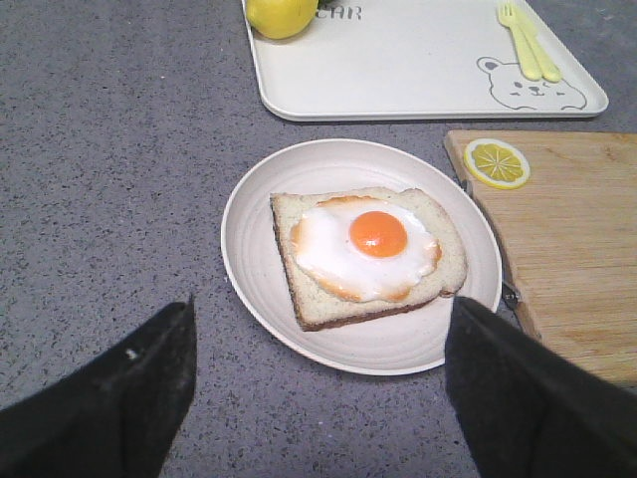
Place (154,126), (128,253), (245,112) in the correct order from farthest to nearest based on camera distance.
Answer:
(245,112)
(154,126)
(128,253)

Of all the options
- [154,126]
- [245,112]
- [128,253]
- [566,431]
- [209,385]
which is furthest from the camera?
[245,112]

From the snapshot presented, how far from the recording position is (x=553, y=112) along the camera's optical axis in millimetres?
513

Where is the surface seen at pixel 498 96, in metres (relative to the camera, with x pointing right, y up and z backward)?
(0.193, 0.131, -0.531)

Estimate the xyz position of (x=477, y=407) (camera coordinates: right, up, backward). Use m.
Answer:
(0.030, -0.037, -0.095)

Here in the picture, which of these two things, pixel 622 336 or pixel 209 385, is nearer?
pixel 209 385

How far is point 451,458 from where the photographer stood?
0.284 m

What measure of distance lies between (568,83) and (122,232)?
50.3 centimetres

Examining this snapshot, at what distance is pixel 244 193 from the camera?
357 millimetres

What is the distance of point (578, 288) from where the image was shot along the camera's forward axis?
1.183 feet

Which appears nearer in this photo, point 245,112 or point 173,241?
point 173,241

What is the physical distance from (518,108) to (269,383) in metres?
0.396

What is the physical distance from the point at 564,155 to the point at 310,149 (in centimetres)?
24.9

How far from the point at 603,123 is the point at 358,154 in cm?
30.5

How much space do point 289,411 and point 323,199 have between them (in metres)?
0.151

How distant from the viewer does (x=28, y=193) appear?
0.352m

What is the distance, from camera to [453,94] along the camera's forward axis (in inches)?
20.54

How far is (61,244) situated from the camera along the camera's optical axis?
0.330m

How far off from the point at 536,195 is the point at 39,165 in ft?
1.322

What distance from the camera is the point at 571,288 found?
359 millimetres

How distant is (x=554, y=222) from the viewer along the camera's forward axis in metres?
0.410

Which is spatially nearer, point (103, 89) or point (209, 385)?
point (209, 385)

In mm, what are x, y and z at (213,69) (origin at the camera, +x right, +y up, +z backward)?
(-103, 143, -476)
